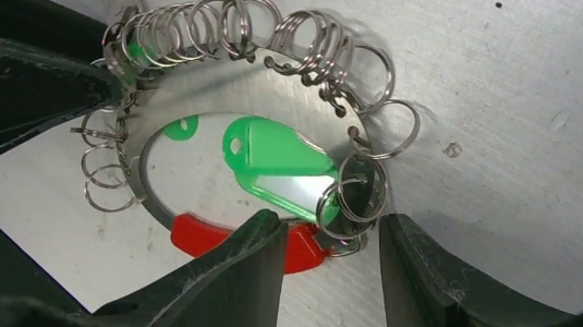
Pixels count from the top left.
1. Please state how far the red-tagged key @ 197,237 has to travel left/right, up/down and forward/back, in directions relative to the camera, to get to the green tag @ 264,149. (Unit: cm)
right: 3.4 cm; up: 3.8 cm; back: 3.1 cm
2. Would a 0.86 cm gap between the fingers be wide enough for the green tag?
nope
